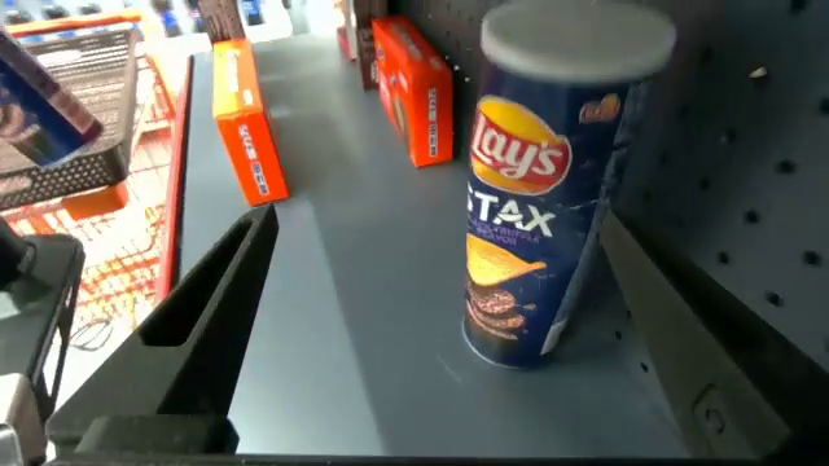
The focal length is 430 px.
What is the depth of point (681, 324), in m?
0.087
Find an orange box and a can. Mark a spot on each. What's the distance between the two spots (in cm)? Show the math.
Orange box: pixel (240, 111), depth ≈ 36.1 cm
Can: pixel (577, 52), depth ≈ 16.4 cm
Offset across the image ≈ 21.2 cm
Depth offset = 36.1 - 16.4 = 19.7 cm
Straight-line distance = sqrt(offset across the image^2 + depth offset^2) = sqrt(21.2^2 + 19.7^2) = 28.9 cm
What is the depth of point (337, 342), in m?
0.321
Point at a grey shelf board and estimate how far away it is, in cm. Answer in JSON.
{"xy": [367, 382], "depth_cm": 29.7}
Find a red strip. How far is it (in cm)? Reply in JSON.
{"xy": [169, 273], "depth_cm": 36.9}
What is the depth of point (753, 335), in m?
0.079
